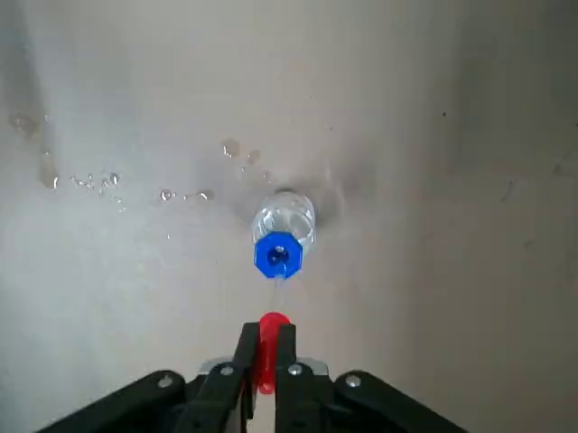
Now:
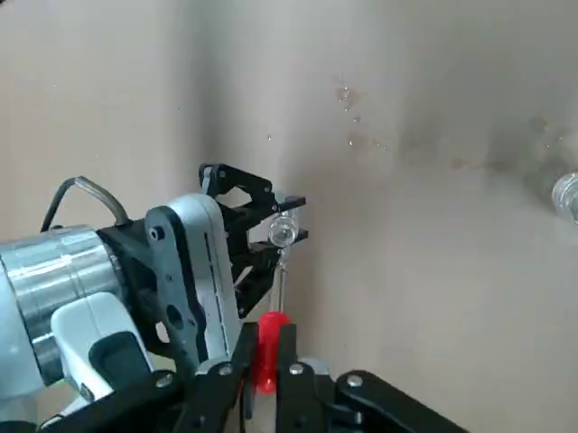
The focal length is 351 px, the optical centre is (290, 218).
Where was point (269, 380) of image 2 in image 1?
moved
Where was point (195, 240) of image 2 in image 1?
out of view
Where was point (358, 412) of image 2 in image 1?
on the gripper
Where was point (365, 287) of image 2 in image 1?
[109, 342]
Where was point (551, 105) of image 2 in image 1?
[238, 127]
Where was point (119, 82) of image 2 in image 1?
out of view
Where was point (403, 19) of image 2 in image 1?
[63, 26]
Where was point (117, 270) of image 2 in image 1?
out of view
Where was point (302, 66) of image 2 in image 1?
out of view
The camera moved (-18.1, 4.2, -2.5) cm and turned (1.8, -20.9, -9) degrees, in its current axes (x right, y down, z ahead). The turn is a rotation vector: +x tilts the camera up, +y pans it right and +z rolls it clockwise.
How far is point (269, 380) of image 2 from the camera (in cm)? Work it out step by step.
In image 1: it moved, so can't triangulate
Estimated depth ≈ 13.3 cm
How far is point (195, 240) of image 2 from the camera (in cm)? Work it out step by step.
In image 1: out of view, so can't triangulate
Estimated depth ≈ 17.5 cm
